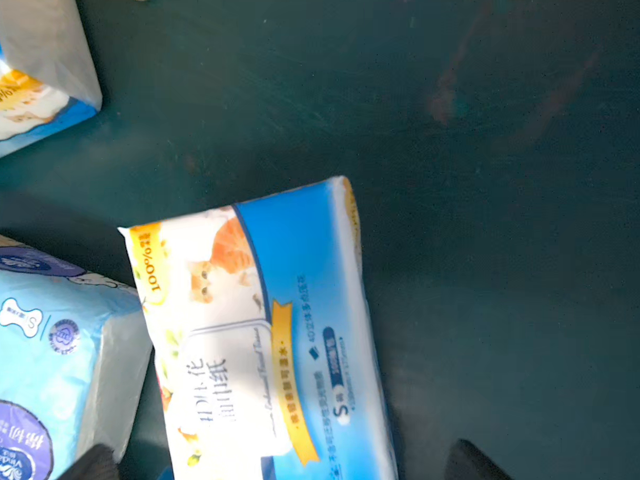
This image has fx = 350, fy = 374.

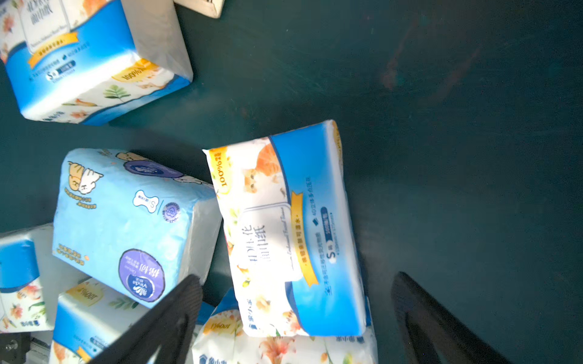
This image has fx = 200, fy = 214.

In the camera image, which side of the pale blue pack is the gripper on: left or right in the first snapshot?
Right
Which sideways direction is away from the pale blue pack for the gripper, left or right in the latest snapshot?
Right
